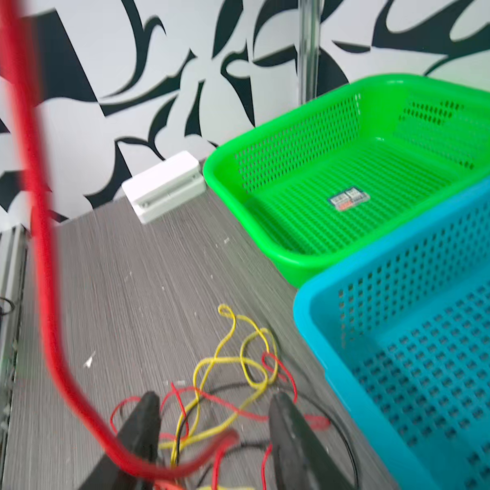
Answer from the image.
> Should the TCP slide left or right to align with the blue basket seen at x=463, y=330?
Right
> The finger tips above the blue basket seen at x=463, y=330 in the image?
No
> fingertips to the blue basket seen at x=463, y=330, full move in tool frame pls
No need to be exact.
9 in to the right; 4 in down; 6 in forward
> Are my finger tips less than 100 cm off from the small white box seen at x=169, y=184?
Yes
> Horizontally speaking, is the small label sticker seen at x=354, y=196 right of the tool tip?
Yes
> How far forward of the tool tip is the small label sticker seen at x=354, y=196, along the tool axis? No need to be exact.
14 in
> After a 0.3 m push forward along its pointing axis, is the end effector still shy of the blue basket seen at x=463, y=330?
No
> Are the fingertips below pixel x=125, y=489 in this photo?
No
